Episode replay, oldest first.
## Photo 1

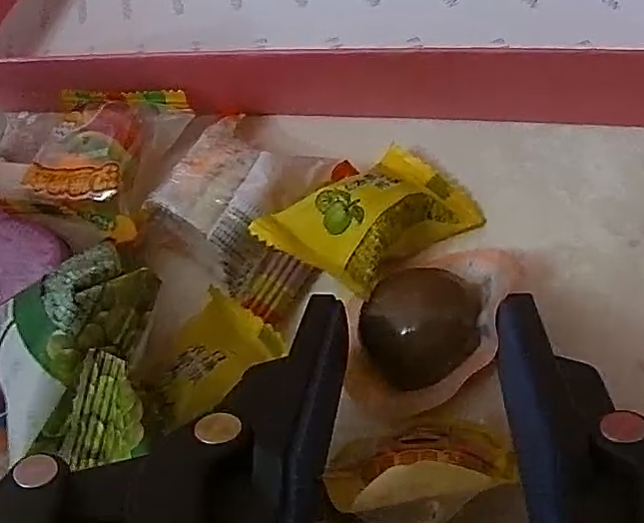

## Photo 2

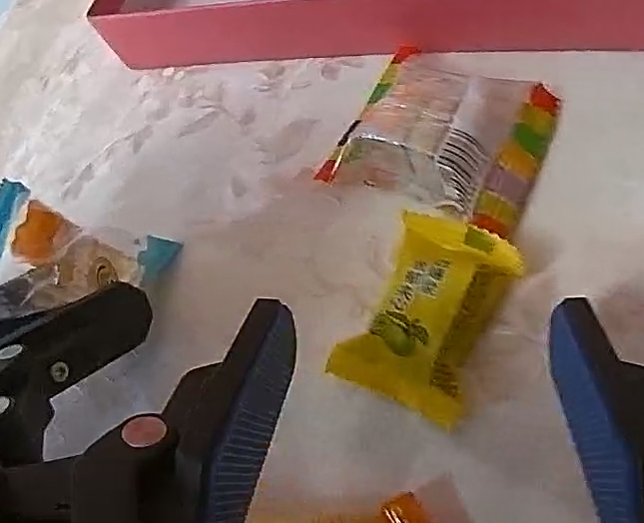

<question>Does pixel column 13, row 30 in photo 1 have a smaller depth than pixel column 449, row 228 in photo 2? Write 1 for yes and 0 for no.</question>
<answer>0</answer>
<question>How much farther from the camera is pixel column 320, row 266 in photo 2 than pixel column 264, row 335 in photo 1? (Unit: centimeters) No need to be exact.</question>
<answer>3 centimetres</answer>
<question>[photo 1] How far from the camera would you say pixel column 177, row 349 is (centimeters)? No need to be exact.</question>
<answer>Approx. 14 centimetres</answer>
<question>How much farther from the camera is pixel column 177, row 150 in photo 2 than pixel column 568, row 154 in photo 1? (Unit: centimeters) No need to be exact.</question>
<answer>6 centimetres</answer>
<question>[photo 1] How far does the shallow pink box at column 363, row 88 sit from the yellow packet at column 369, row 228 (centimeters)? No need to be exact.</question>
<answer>Approx. 4 centimetres</answer>
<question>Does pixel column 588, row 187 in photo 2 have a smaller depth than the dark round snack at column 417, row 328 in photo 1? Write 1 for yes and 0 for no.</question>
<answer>0</answer>
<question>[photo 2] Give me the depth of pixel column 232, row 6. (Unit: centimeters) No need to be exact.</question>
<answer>Approx. 19 centimetres</answer>
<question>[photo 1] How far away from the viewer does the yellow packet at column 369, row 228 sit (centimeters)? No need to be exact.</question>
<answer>Approx. 14 centimetres</answer>
